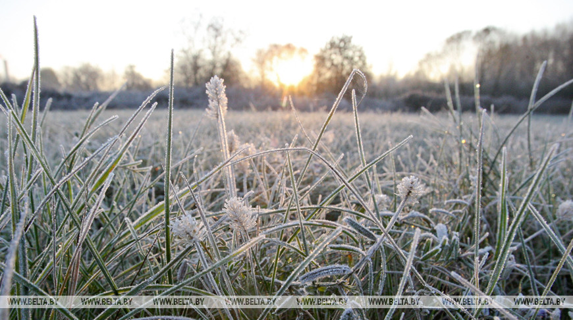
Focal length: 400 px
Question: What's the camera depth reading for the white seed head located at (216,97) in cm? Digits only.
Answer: 22.7

